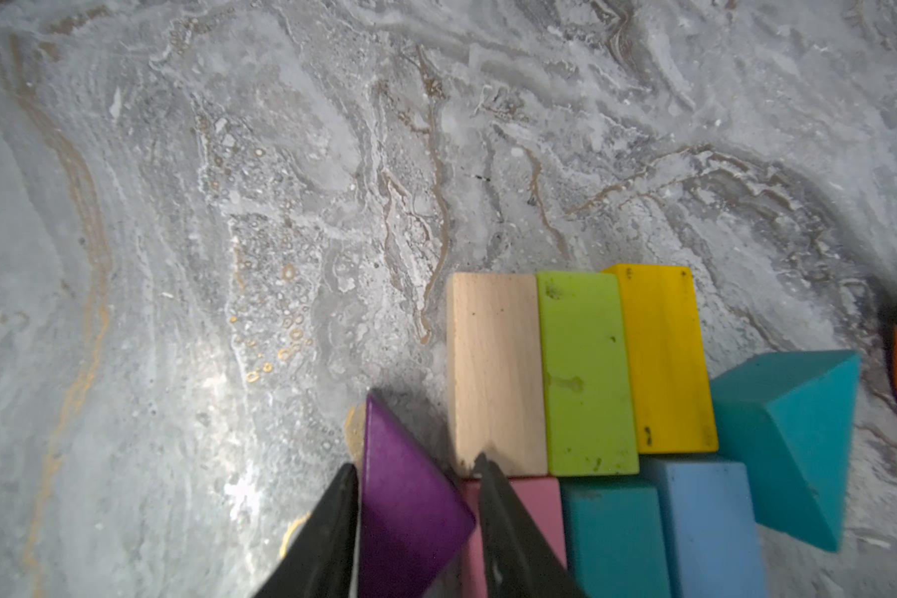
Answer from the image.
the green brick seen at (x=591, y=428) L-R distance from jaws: 2.1 in right
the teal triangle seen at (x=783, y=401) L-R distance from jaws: 4.1 in right
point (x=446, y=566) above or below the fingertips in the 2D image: Below
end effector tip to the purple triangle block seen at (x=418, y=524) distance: 0.5 in
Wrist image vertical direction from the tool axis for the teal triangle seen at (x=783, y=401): Up
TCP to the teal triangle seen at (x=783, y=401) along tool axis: 0.4 in
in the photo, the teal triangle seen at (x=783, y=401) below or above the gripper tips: Above
